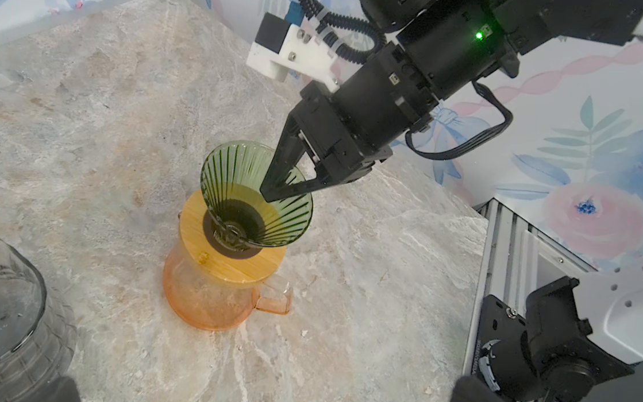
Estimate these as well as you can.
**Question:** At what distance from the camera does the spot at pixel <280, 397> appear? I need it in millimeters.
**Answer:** About 387 millimeters.

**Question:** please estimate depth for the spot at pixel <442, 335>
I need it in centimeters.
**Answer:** Roughly 52.2 centimeters.

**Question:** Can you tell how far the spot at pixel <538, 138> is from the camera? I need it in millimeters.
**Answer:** Estimated at 655 millimeters.

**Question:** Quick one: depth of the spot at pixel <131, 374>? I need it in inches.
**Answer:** It's roughly 13.2 inches from the lens.

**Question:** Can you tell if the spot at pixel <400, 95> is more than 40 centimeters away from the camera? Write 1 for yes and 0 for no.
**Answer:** 0

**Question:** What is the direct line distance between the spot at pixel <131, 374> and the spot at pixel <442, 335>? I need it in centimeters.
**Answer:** Somewhere around 36.9 centimeters.

